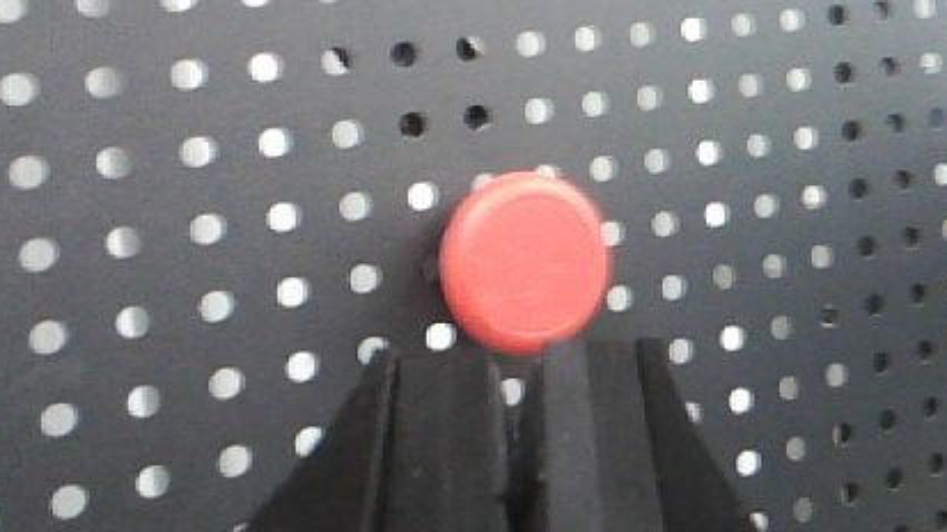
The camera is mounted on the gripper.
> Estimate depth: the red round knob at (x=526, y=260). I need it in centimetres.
24.0 centimetres
